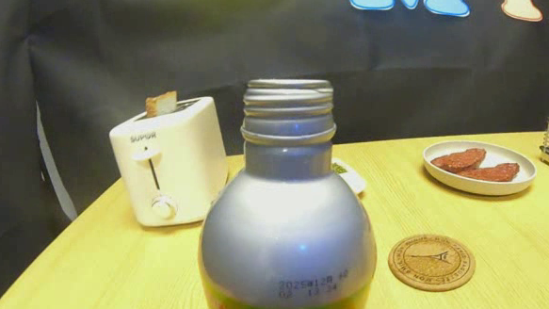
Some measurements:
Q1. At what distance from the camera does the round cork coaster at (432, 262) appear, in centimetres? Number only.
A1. 26.5

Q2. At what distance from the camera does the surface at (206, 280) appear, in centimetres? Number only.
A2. 9.1

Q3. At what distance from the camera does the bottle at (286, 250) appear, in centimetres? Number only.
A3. 7.9

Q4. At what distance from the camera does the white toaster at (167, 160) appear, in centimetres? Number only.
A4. 35.6

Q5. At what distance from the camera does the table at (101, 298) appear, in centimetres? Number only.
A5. 26.8

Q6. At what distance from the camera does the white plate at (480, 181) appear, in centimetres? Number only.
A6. 36.7

